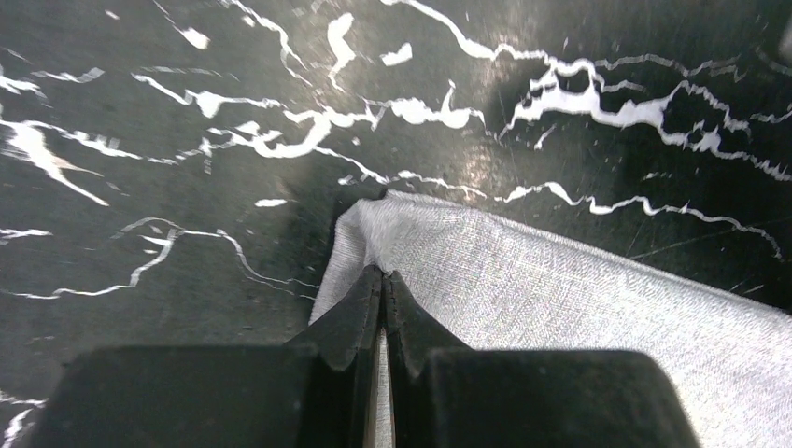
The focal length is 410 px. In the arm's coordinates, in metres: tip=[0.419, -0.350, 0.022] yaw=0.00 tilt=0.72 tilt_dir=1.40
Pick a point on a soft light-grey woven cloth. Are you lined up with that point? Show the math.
Soft light-grey woven cloth: pixel (523, 289)
Where the gripper would land if it went straight down: (380, 271)
Offset right in the picture: about 0.054 m
Offset up in the picture: about -0.006 m
Picture right, in the arm's axes = (cos(yaw), sin(yaw)) = (cos(0.00), sin(0.00)) = (1.000, 0.000)
Picture up, in the arm's axes = (-sin(yaw), cos(yaw)) = (0.000, 1.000)
Move = offset right * picture right + offset up * picture up = 0.054 * (1.000, 0.000) + (-0.006) * (0.000, 1.000) = (0.054, -0.006) m
New position = tip + move = (0.419, -0.350) + (0.054, -0.006) = (0.473, -0.356) m
Distance to move = sqrt(0.054^2 + (-0.006)^2) = 0.054 m
Lined up (within 0.02 m)? 0.054 >= 0.02, so no
